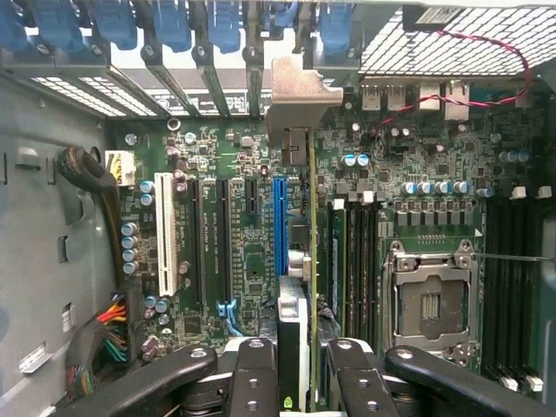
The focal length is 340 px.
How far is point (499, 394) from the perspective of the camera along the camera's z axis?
8.0 centimetres

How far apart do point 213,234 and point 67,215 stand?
9.6cm

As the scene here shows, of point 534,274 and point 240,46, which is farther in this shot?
point 534,274

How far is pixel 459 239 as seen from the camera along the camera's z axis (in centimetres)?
26.7

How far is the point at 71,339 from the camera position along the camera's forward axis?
0.642 ft

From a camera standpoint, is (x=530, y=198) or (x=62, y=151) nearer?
(x=62, y=151)

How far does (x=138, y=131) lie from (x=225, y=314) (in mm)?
148

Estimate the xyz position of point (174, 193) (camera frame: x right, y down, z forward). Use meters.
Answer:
(-0.076, -0.015, 0.253)

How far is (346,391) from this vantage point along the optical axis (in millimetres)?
81

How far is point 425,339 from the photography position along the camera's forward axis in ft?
0.875

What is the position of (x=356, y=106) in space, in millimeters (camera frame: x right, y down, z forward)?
(58, -77, 247)

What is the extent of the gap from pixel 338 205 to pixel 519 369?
7.99 inches

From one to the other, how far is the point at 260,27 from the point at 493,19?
10.1 cm

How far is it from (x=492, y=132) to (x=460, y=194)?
0.053 metres

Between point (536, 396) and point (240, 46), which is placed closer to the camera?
point (240, 46)

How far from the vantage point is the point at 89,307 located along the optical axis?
0.719ft

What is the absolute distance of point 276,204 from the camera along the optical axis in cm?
25.2

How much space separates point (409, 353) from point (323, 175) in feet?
0.566

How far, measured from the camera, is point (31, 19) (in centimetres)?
13.2

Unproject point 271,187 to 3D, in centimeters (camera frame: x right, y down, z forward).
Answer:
(-0.4, -1.9, 25.7)

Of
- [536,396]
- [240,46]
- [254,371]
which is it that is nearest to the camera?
[254,371]

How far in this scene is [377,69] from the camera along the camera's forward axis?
0.208 m

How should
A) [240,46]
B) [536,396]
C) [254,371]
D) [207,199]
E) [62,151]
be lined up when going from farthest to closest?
1. [536,396]
2. [207,199]
3. [62,151]
4. [240,46]
5. [254,371]
